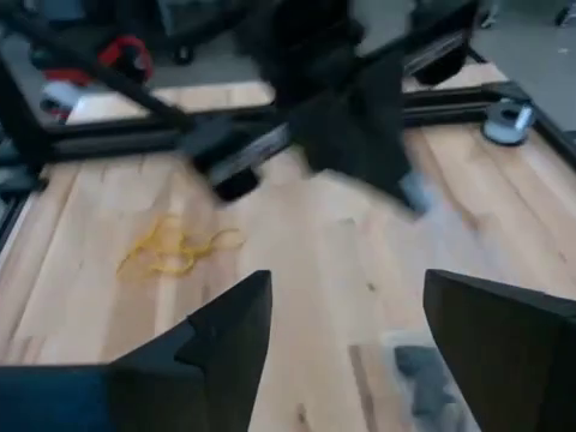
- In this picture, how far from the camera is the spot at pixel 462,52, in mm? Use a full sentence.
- Looking through the camera, the spot at pixel 462,52 is about 232 mm away.
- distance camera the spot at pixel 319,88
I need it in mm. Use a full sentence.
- The range from the camera to the spot at pixel 319,88 is 210 mm.
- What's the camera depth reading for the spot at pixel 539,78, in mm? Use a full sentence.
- The estimated depth of the spot at pixel 539,78 from the camera is 2142 mm.
